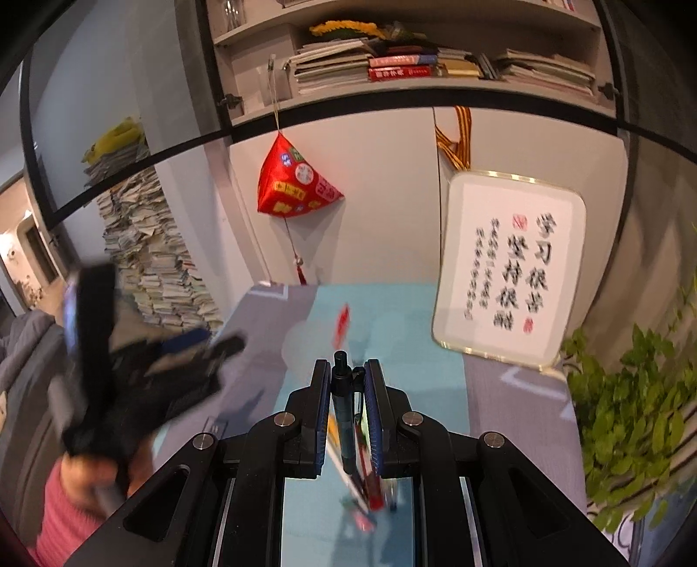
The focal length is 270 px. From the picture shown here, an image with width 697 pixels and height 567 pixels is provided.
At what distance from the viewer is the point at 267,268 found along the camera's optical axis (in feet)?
2.730

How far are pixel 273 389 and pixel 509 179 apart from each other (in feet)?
1.397

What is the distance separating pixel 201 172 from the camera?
57.8cm

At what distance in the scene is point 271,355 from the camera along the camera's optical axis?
412mm

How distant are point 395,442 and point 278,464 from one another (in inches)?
1.37

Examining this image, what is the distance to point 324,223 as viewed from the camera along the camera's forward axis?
0.680 metres

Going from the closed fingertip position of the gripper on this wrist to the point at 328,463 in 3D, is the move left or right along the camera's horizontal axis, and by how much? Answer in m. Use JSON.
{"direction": "left", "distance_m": 0.022}

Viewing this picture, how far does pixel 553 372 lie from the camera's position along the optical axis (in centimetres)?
28.4

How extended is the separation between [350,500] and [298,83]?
806 millimetres

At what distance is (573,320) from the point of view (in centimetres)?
66.6

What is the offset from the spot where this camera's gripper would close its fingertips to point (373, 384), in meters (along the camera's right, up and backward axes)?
(0.009, 0.003, 0.030)

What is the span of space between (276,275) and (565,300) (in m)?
0.773

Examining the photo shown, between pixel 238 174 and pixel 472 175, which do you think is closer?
pixel 472 175

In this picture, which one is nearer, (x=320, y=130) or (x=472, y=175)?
(x=472, y=175)

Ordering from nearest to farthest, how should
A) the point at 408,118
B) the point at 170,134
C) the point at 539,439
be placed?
the point at 539,439
the point at 408,118
the point at 170,134

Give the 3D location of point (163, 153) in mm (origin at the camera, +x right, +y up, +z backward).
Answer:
(-378, 297, -398)

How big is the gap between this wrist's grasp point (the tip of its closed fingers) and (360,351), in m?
0.266

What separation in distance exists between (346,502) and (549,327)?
1.068 ft

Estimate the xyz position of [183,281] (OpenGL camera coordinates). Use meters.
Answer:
(-0.734, 0.074, -1.048)

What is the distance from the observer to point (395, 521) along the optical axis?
0.657 feet

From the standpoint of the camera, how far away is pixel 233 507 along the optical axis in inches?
1.64

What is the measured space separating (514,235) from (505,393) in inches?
7.90

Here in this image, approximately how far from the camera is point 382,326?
0.422 m

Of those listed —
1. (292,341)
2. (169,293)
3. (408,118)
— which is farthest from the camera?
(169,293)

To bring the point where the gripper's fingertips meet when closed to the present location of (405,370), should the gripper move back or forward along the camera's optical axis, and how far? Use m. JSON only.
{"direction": "forward", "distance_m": 0.221}

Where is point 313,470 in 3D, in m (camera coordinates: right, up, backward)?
(-0.009, -0.049, -0.065)
